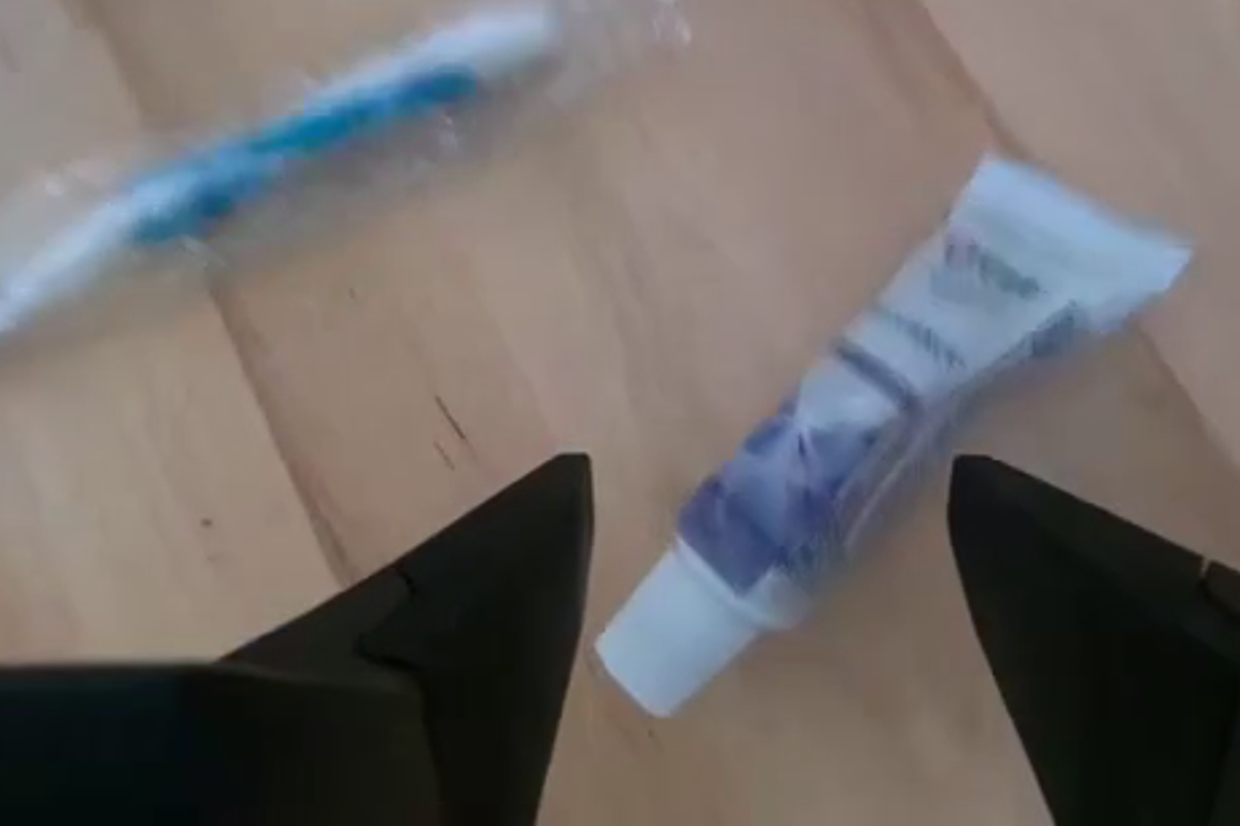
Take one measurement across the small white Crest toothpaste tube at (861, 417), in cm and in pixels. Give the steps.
Physical size ≈ 10.3 cm
Edge pixels: (601, 654), (1097, 204)
Apparent size = √((1097 − 601)² + (654 − 204)²) = 670 px
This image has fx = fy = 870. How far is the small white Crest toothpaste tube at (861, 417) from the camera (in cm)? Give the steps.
Distance = focal length × physical size ÷ apparent size = 870 × 10.3 ÷ 670 = 13.4 cm
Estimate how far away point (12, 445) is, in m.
0.17
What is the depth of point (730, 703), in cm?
14.3
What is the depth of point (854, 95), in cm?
15.7
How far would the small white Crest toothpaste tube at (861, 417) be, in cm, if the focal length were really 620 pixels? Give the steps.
Distance = focal length × physical size ÷ apparent size = 620 × 10.3 ÷ 670 = 9.5 cm
